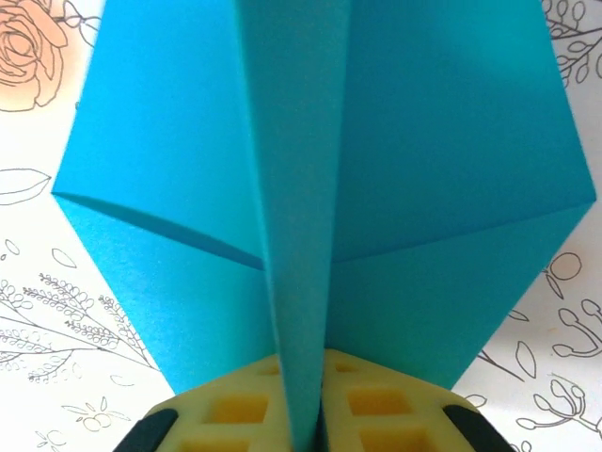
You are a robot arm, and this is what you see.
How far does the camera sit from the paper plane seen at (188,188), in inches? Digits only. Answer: 3.0
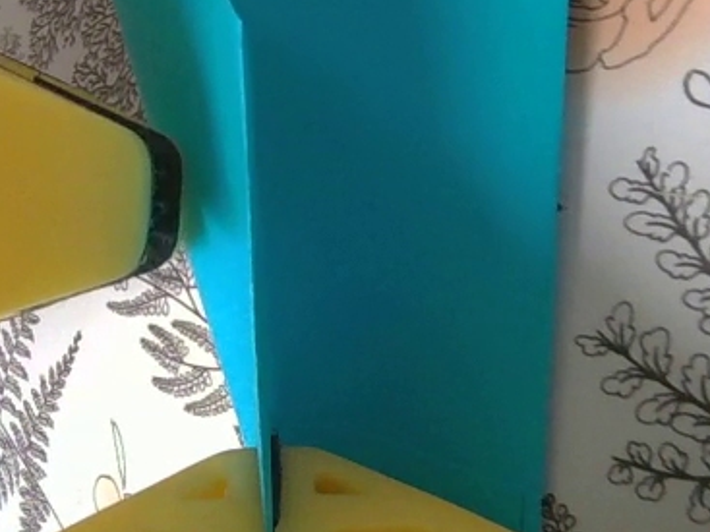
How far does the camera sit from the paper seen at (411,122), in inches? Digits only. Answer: 3.6
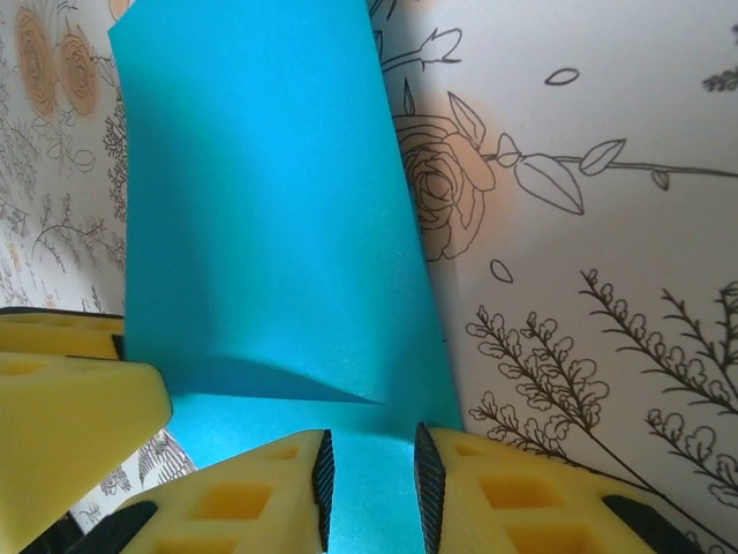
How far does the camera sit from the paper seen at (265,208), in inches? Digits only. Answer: 3.9
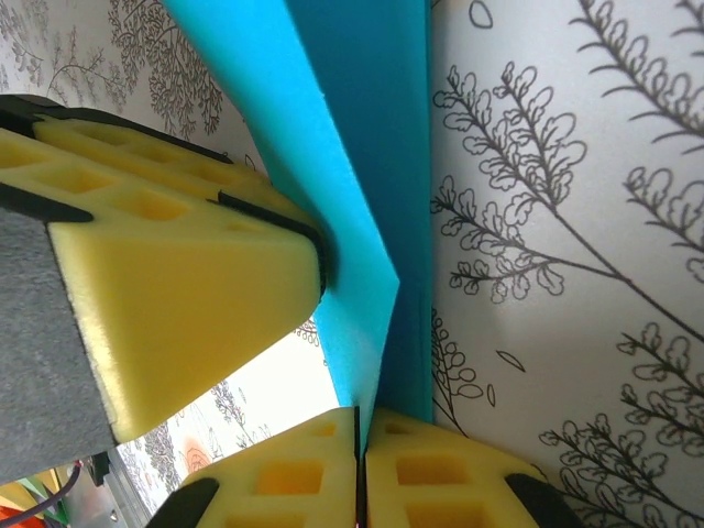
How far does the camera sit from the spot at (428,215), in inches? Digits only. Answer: 2.8
